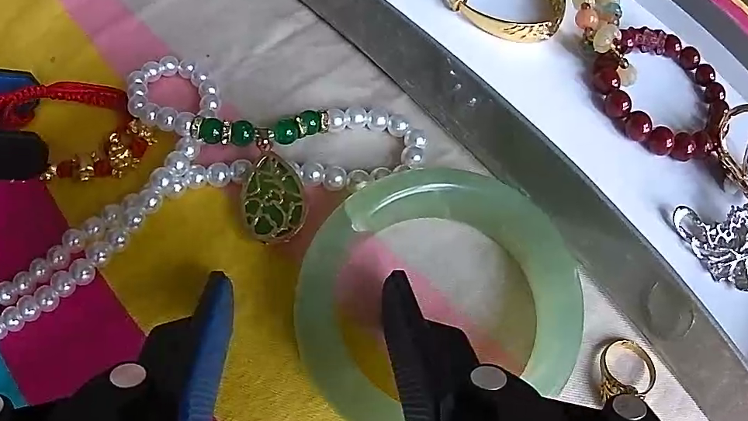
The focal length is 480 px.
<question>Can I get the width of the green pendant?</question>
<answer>1.9 centimetres</answer>
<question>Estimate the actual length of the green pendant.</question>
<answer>2.8 centimetres</answer>
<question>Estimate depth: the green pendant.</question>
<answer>13.9 centimetres</answer>
